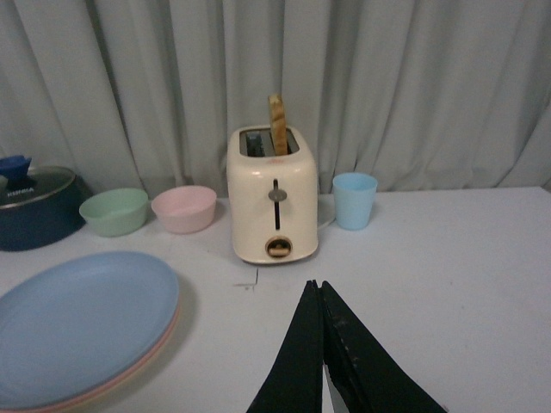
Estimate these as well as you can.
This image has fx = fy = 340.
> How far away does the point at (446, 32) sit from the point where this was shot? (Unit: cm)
55.1
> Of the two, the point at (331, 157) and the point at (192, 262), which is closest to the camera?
point at (192, 262)
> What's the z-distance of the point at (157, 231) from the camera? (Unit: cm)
61.8
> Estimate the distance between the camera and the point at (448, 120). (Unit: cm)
62.8
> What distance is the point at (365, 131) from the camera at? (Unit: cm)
63.1
